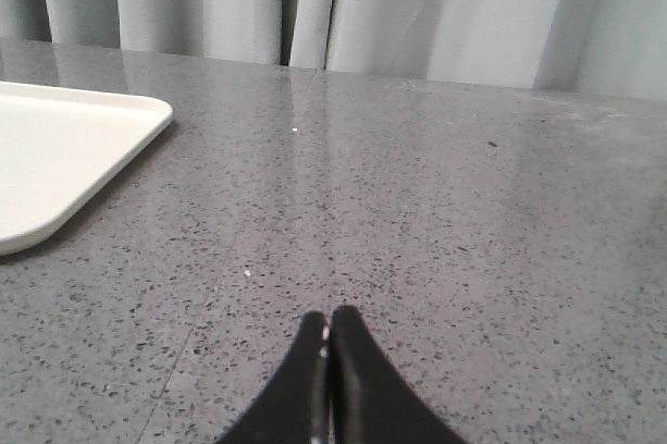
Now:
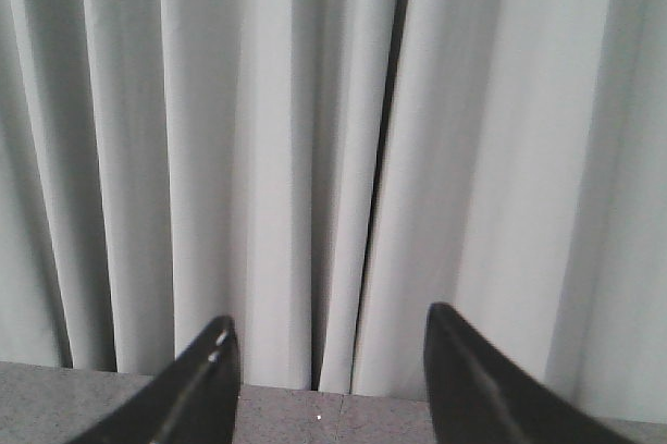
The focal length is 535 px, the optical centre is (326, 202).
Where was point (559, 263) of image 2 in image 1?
out of view
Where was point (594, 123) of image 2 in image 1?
out of view
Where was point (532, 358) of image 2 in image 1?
[533, 22]
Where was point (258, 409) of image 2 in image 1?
[218, 74]
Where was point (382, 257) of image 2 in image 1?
out of view
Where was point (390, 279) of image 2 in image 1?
out of view
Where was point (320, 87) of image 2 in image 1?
out of view
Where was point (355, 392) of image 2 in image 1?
[329, 71]
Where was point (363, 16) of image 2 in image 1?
out of view
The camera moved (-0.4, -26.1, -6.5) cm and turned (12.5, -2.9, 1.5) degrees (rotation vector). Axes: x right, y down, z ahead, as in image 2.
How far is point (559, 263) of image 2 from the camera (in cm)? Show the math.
Same point in image 1: out of view, so can't triangulate
Estimated depth ≈ 61.8 cm
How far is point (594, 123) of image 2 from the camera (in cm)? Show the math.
Same point in image 1: out of view, so can't triangulate
Estimated depth ≈ 57.0 cm
